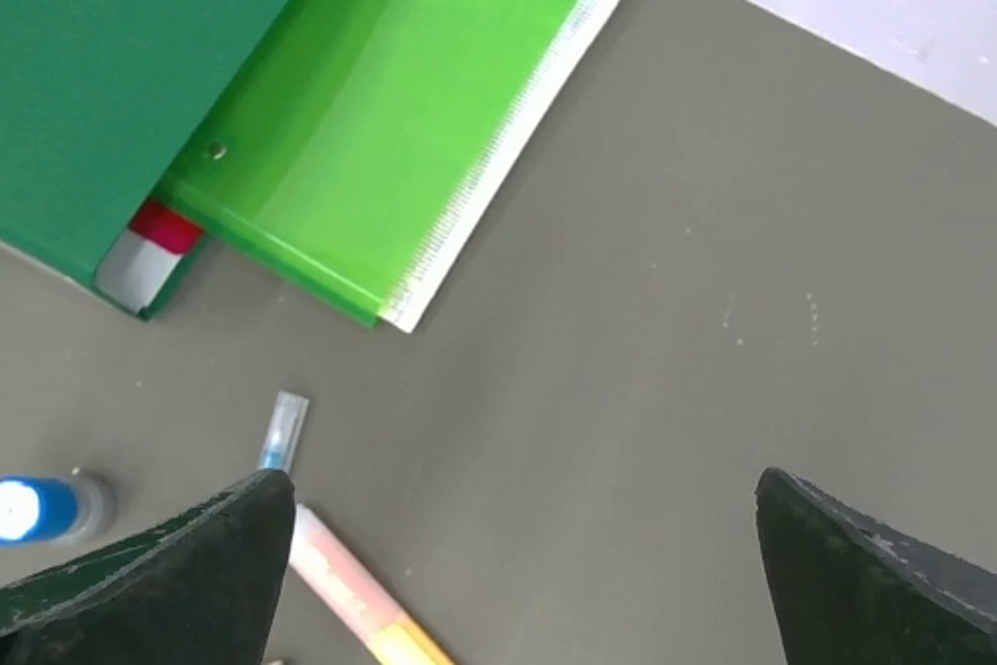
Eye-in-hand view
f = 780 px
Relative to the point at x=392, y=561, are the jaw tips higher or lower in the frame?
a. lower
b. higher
b
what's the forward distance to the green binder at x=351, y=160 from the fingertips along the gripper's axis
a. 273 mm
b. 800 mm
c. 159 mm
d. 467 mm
a
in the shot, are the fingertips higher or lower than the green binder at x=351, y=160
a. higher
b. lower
b
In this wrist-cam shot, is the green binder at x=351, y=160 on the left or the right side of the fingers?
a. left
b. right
a
